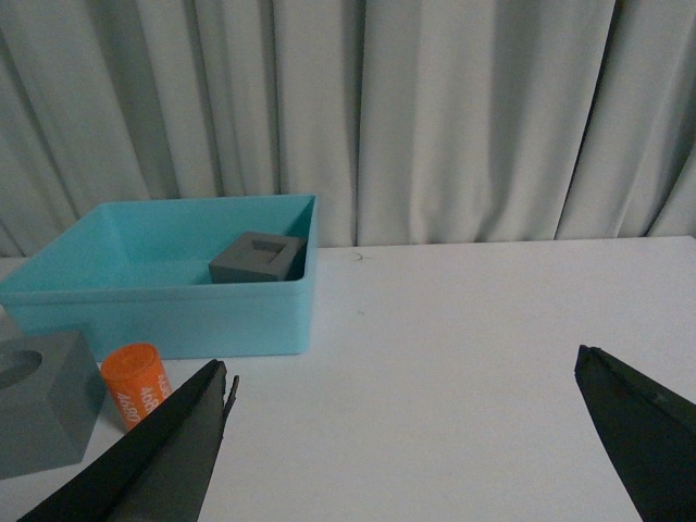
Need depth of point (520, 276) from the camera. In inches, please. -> 24.2 in
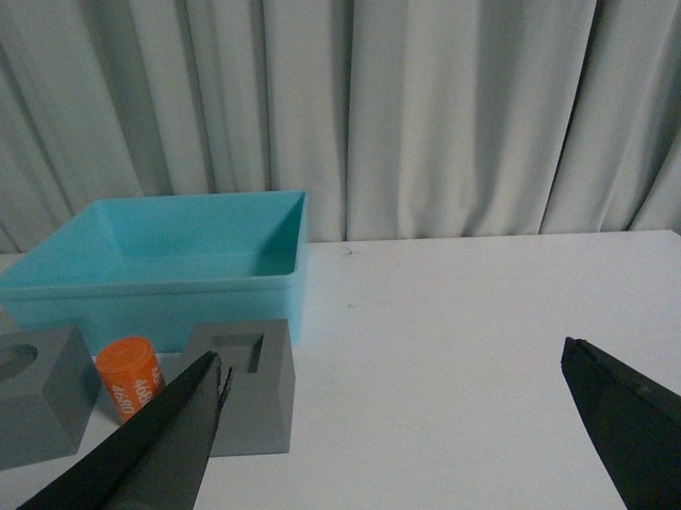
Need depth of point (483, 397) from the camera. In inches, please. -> 16.5 in
